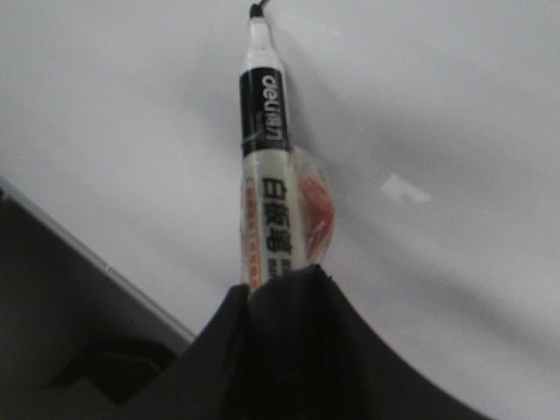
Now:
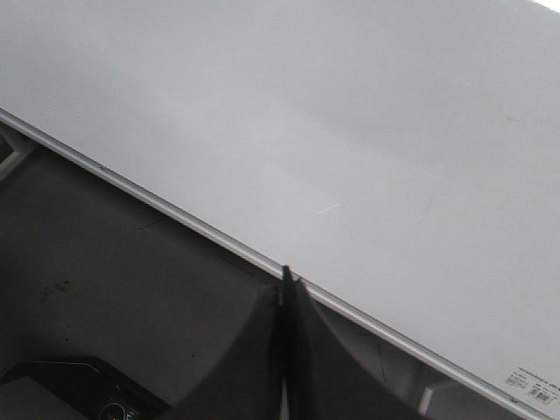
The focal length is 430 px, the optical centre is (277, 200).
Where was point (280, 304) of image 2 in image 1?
on the gripper
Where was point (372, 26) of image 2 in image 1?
out of view
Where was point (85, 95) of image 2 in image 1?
[65, 184]
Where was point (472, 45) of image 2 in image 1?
out of view
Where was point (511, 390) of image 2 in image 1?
out of view
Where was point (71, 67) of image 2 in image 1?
[39, 143]
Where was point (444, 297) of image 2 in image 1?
out of view
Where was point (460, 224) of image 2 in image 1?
out of view
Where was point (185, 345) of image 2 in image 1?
hidden
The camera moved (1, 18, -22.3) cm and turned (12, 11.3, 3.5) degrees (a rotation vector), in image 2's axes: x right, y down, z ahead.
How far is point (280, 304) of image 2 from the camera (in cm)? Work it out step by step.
Match in image 1: it moves with the camera, so can't triangulate
Depth ≈ 10.0 cm
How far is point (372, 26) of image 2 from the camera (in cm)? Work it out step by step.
Match in image 1: out of view, so can't triangulate
Depth ≈ 34.8 cm
